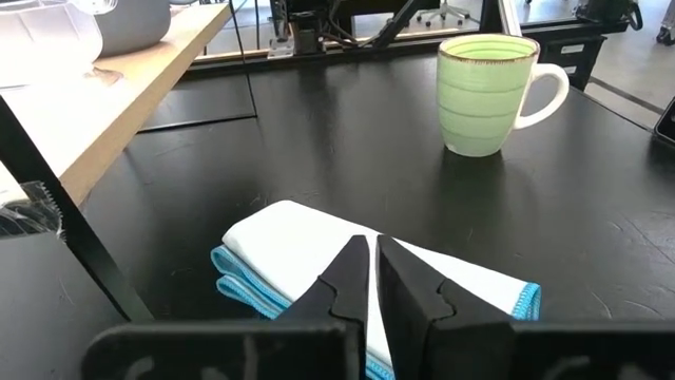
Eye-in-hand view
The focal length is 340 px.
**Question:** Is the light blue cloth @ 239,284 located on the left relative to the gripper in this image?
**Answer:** yes

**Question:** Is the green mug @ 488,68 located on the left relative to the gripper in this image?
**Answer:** no

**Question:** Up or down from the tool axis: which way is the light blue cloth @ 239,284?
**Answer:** down

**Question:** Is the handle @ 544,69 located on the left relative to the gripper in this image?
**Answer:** no

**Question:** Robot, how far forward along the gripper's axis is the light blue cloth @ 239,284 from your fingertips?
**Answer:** 9.9 centimetres

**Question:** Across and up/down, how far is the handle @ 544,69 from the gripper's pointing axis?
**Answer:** right: 17.7 centimetres, up: 5.7 centimetres

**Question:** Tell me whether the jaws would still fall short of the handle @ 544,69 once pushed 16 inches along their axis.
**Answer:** no

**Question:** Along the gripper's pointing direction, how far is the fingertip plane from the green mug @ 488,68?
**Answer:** 21.3 centimetres

